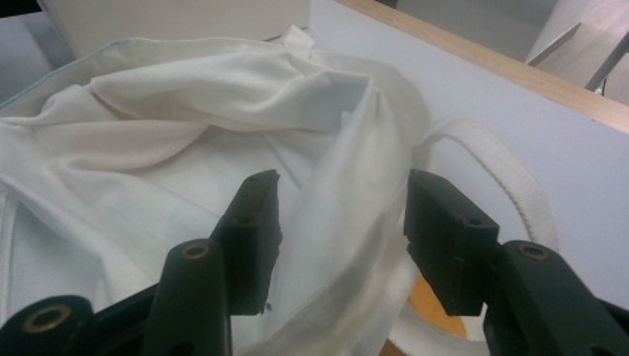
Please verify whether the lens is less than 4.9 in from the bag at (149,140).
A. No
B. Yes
A
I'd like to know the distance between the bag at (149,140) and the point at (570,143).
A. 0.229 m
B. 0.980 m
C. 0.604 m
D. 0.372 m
D
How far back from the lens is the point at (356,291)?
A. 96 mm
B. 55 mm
A
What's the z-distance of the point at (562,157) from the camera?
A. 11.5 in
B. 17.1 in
A
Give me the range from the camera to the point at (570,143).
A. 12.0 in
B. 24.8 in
A
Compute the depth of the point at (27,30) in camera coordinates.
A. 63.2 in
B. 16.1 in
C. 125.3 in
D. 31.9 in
B
